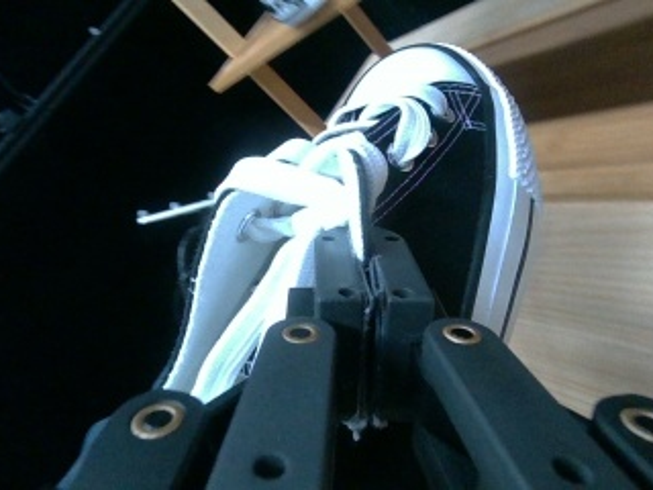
So how far away from us is the spot at pixel (560, 76) in this picture? Use inches.
=> 14.5
So how far away from us is the spot at pixel (549, 125) in this picture? Use inches.
=> 13.5
So how far away from us is the spot at pixel (635, 190) in this picture? Use inches.
=> 10.1
